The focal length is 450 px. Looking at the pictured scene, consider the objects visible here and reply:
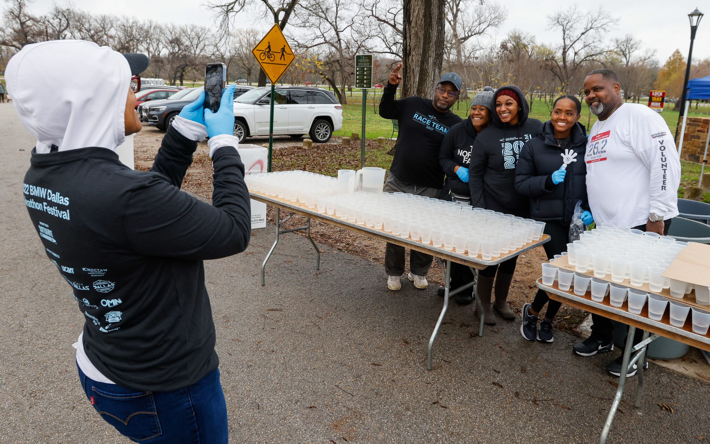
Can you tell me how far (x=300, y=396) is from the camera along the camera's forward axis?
2945mm

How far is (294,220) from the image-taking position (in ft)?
23.2

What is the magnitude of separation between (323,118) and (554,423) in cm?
1390

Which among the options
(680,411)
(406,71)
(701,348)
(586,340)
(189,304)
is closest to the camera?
(189,304)

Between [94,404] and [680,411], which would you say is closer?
[94,404]

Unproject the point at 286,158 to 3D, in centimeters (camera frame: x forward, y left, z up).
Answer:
(1200, 184, 170)

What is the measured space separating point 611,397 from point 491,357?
0.82 m

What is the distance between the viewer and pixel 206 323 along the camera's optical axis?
1496mm

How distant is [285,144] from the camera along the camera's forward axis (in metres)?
15.1

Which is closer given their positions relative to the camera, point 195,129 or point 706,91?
point 195,129

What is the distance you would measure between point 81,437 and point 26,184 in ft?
6.41

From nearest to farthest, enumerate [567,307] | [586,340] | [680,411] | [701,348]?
[701,348], [680,411], [586,340], [567,307]

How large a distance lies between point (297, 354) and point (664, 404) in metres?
2.51

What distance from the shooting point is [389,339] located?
368 cm

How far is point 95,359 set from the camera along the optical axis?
4.55ft

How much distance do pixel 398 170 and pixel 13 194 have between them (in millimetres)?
7208

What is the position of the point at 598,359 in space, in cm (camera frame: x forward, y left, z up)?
(341, -187, -106)

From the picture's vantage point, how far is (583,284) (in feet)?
7.74

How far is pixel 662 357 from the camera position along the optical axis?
11.1ft

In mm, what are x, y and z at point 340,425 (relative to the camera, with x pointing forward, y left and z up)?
(2682, 90, -1226)

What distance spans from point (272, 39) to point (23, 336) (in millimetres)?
5254

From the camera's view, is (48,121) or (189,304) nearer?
(48,121)

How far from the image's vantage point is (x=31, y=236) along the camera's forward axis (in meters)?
5.87
